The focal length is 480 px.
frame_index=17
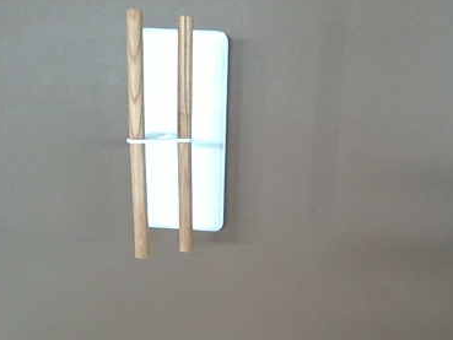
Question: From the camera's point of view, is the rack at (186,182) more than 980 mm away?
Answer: no

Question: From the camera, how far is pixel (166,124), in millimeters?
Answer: approximately 601 mm

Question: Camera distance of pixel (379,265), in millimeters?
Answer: approximately 582 mm

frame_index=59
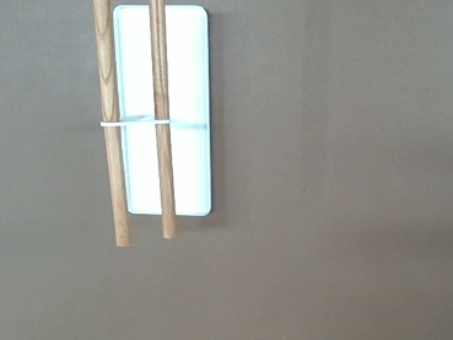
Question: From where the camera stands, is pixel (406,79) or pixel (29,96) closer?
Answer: pixel (406,79)

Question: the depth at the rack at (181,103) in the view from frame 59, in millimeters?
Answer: approximately 573 mm

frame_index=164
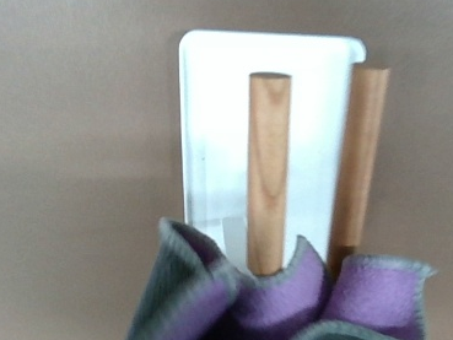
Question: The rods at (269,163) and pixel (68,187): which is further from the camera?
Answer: pixel (68,187)

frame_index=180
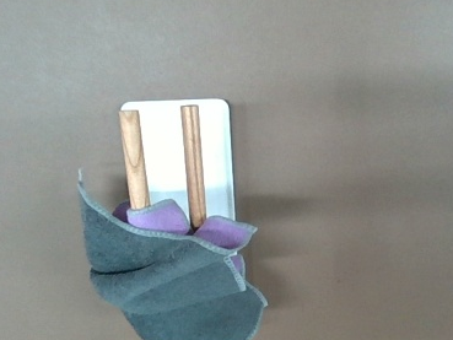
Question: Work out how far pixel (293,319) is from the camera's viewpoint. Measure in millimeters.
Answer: approximately 531 mm

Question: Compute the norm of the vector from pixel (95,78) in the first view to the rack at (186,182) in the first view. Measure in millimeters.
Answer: approximately 201 mm

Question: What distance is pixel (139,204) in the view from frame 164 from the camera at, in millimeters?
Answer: approximately 314 mm

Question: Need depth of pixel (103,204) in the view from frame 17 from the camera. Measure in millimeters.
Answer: approximately 632 mm

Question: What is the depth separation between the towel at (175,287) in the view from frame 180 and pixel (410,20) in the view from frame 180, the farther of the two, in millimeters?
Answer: approximately 88 mm

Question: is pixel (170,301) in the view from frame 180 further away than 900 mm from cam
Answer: no

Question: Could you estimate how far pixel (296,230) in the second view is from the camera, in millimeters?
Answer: approximately 579 mm

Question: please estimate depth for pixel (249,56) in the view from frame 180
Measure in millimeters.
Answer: approximately 481 mm

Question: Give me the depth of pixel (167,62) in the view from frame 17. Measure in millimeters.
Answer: approximately 591 mm

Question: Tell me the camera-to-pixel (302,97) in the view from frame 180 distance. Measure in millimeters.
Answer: approximately 485 mm

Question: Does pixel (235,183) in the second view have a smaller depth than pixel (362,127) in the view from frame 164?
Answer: no

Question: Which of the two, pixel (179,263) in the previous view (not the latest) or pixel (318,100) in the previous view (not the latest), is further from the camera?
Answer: pixel (318,100) in the previous view (not the latest)

